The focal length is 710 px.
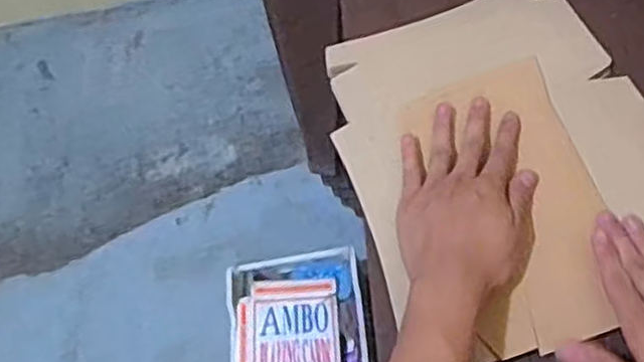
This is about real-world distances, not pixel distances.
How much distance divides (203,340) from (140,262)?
0.723 feet

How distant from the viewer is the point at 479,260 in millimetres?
494

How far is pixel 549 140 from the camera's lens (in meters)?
0.585

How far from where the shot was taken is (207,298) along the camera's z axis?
1.236m

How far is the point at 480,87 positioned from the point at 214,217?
0.803 meters

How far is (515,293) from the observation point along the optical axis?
52.1 cm

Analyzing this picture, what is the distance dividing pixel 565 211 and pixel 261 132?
0.930 meters

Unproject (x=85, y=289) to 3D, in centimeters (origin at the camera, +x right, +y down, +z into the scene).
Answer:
(-39.9, 18.4, 134.2)

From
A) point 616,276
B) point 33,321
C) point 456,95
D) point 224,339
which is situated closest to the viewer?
point 616,276

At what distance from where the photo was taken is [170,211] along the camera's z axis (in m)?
1.370

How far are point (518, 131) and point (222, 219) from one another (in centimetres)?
82.3

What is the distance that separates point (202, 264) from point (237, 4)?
2.018 feet

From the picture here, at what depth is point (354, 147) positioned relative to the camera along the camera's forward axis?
0.613 m

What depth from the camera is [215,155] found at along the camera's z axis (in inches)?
55.76

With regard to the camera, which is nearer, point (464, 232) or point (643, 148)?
point (464, 232)

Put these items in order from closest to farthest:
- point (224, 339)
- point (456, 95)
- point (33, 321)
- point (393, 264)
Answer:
point (393, 264) < point (456, 95) < point (224, 339) < point (33, 321)

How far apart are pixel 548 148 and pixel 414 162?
11.6 centimetres

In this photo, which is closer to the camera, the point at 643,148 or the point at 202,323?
the point at 643,148

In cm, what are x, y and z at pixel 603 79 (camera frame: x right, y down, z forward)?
(25.3, -9.0, 59.8)

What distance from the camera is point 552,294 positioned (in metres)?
0.513

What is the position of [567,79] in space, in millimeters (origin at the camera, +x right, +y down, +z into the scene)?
(222, -91, 607)

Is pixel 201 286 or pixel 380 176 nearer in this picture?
pixel 380 176

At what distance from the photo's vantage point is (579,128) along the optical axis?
22.97 inches
